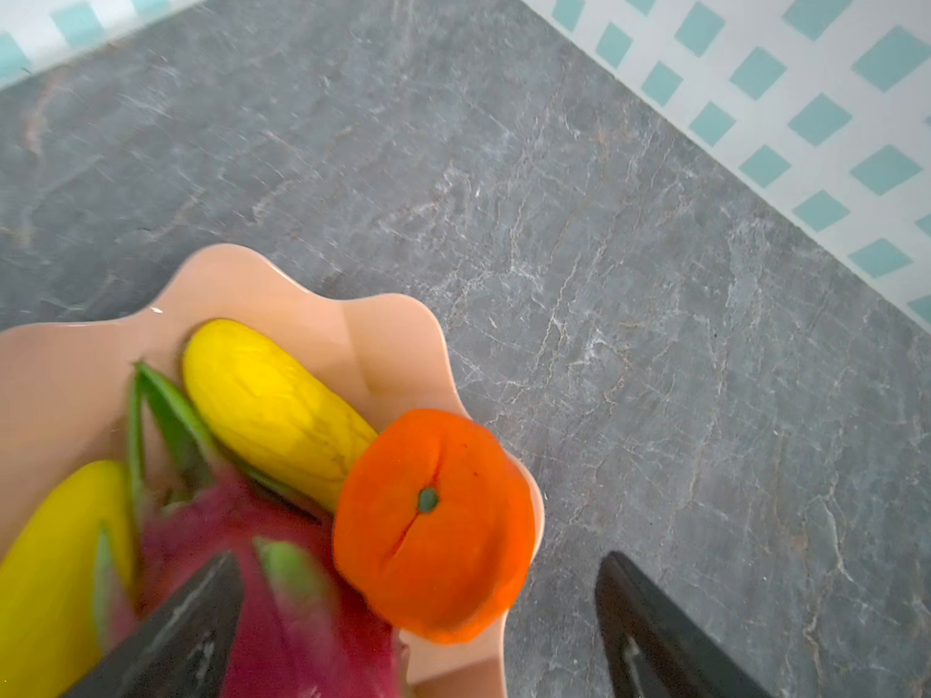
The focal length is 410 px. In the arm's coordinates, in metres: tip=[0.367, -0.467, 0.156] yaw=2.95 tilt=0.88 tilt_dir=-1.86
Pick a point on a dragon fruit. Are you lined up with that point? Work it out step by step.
Dragon fruit: at (312, 657)
Going straight down, the gripper lands at: (396, 570)
Error right in the image ~ -0.024 m
Error up in the image ~ -0.023 m
Image right, in the arm's axes = (cos(yaw), sin(yaw)) = (cos(2.95), sin(2.95)) = (-0.982, 0.190)
Image up, in the arm's axes = (-sin(yaw), cos(yaw)) = (-0.190, -0.982)
Move = error right * image right + error up * image up = -0.024 * (-0.982, 0.190) + (-0.023) * (-0.190, -0.982) = (0.028, 0.018) m
Goal = tip + move = (0.367, -0.467) + (0.028, 0.018) = (0.395, -0.449) m
Distance to move = sqrt(0.028**2 + 0.018**2) = 0.033 m
Lined up (within 0.02 m)? 0.033 >= 0.02, so no
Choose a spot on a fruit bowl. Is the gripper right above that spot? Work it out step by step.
Fruit bowl: at (46, 377)
Going straight down, the gripper lands at: (396, 570)
Error right in the image ~ -0.149 m
Error up in the image ~ 0.068 m
Image right, in the arm's axes = (cos(yaw), sin(yaw)) = (cos(2.95), sin(2.95)) = (-0.982, 0.190)
Image up, in the arm's axes = (-sin(yaw), cos(yaw)) = (-0.190, -0.982)
Move = error right * image right + error up * image up = -0.149 * (-0.982, 0.190) + 0.068 * (-0.190, -0.982) = (0.133, -0.095) m
Goal = tip + move = (0.367, -0.467) + (0.133, -0.095) = (0.500, -0.562) m
Distance to move = sqrt(0.133**2 + (-0.095)**2) = 0.163 m
Lined up (within 0.02 m)? 0.163 >= 0.02, so no
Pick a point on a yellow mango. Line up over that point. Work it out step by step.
Yellow mango: at (267, 408)
Going straight down, the gripper lands at: (396, 570)
Error right in the image ~ -0.052 m
Error up in the image ~ 0.055 m
Image right, in the arm's axes = (cos(yaw), sin(yaw)) = (cos(2.95), sin(2.95)) = (-0.982, 0.190)
Image up, in the arm's axes = (-sin(yaw), cos(yaw)) = (-0.190, -0.982)
Move = error right * image right + error up * image up = -0.052 * (-0.982, 0.190) + 0.055 * (-0.190, -0.982) = (0.041, -0.064) m
Goal = tip + move = (0.367, -0.467) + (0.041, -0.064) = (0.408, -0.531) m
Distance to move = sqrt(0.041**2 + (-0.064)**2) = 0.076 m
Lined up to begin with (within 0.02 m)? 0.076 >= 0.02, so no
